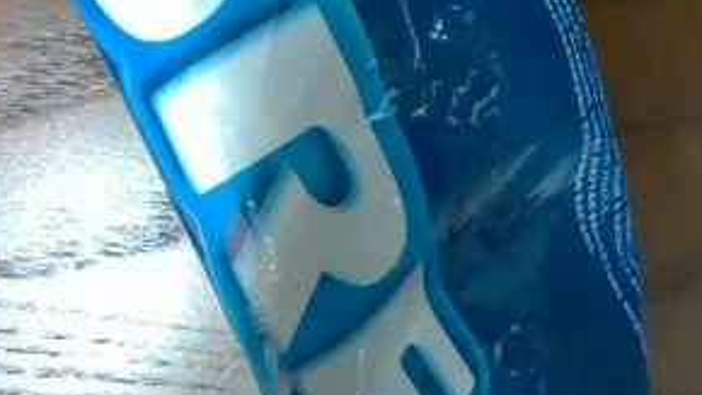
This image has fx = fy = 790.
Is the spot at pixel (x=192, y=357) nearer the camera than the spot at pixel (x=695, y=185), or is it the reverse?

The spot at pixel (x=695, y=185)

Seen from the camera, which is farther off, the spot at pixel (x=119, y=209) or the spot at pixel (x=567, y=214)?

The spot at pixel (x=119, y=209)

The spot at pixel (x=388, y=136) — depth in cm?

6.2 cm

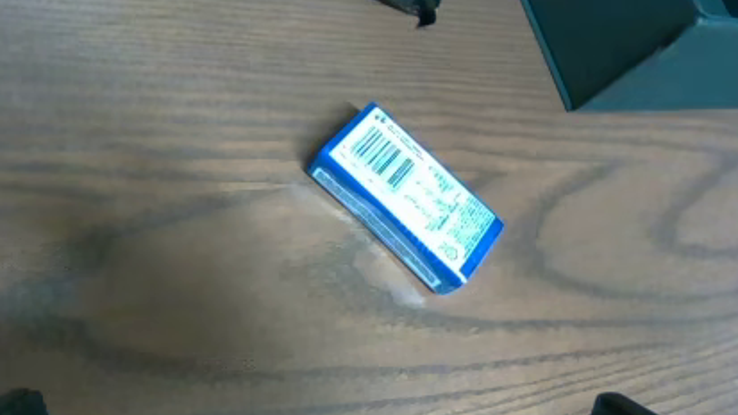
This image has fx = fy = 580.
Is the spot at pixel (x=345, y=222) nearer the camera than the spot at pixel (x=381, y=40), or is it the reverse?

The spot at pixel (x=345, y=222)

Seen from the camera, which is farther off, the spot at pixel (x=665, y=371) or the spot at pixel (x=436, y=326)?

The spot at pixel (x=665, y=371)

The spot at pixel (x=554, y=344) — depth in cm?

26.3 cm

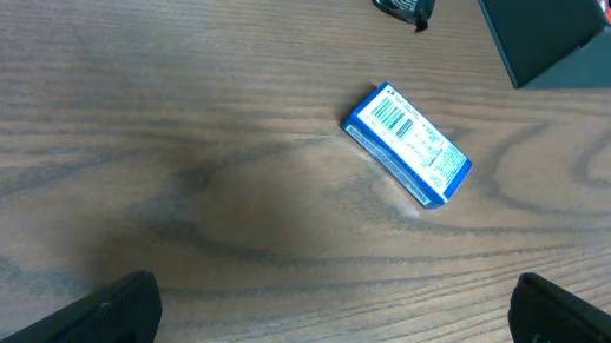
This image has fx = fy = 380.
Is the spot at pixel (x=205, y=287) nearer the camera than the spot at pixel (x=337, y=39), or is it the reverse?

The spot at pixel (x=205, y=287)

The spot at pixel (x=316, y=170) — depth in cm?

22.6 cm

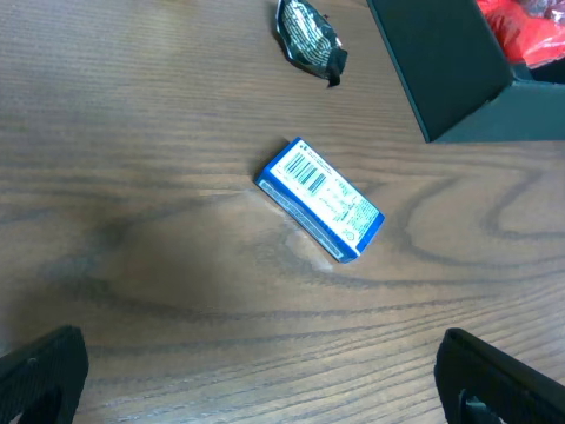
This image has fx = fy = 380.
Is the spot at pixel (x=407, y=318) nearer the camera than the spot at pixel (x=288, y=38), or is it the reverse?

The spot at pixel (x=407, y=318)

The spot at pixel (x=160, y=98) — depth in cm?

23.8 cm

